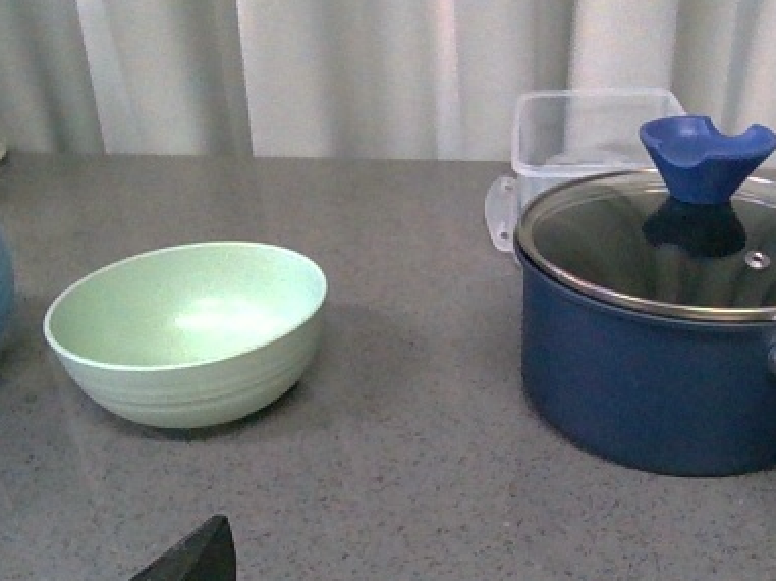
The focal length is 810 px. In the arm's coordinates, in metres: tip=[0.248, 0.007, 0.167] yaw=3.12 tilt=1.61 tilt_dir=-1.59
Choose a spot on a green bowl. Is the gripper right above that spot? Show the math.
Green bowl: at (188, 335)
Going straight down, the gripper lands: below the picture
Offset right in the picture ≈ -0.180 m
Offset up in the picture ≈ 0.329 m
Picture right, in the arm's axes = (cos(yaw), sin(yaw)) = (cos(3.12), sin(3.12)) = (-1.000, 0.022)
Picture up, in the arm's axes = (-sin(yaw), cos(yaw)) = (-0.022, -1.000)
Move = offset right * picture right + offset up * picture up = -0.180 * (-1.000, 0.022) + 0.329 * (-0.022, -1.000) = (0.173, -0.333) m
New position = tip + move = (0.248, 0.007) + (0.173, -0.333) = (0.421, -0.326) m
Distance to move = sqrt(0.173^2 + (-0.333)^2) = 0.375 m
Lined up (within 0.02 m)? 0.375 >= 0.02, so no
